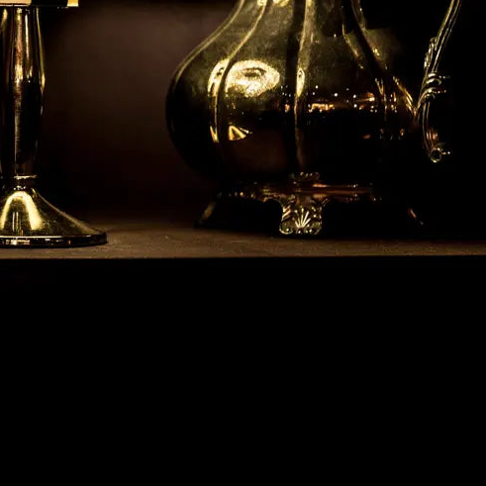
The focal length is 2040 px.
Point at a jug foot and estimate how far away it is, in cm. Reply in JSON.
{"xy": [306, 209], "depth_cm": 118.1}
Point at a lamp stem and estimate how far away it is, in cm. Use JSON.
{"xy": [19, 154], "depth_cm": 117.7}
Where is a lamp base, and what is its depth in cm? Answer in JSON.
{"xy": [17, 226], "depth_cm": 113.5}
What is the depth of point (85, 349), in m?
1.230
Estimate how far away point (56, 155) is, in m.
1.409
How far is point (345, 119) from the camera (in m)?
1.171
